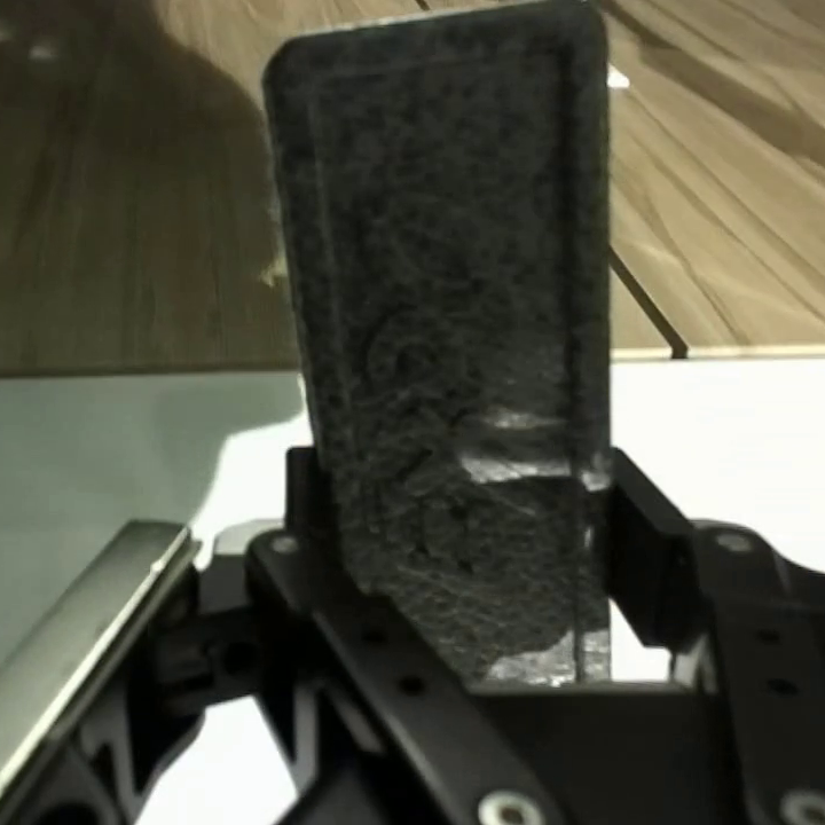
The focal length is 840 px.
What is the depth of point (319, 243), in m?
0.14
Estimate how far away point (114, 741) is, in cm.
9.3
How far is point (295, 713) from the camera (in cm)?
11.1
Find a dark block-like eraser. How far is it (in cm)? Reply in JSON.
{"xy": [434, 110], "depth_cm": 13.7}
